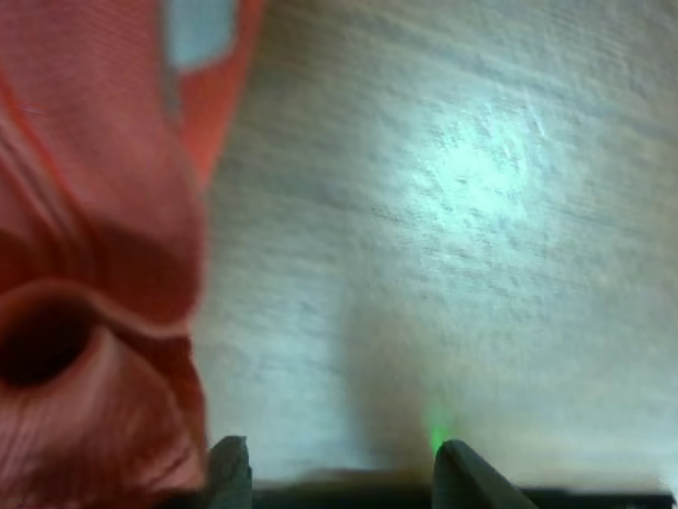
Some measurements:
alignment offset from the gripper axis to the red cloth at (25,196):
Left by 6.1 centimeters, up by 4.5 centimeters
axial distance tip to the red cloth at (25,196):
2.2 centimeters
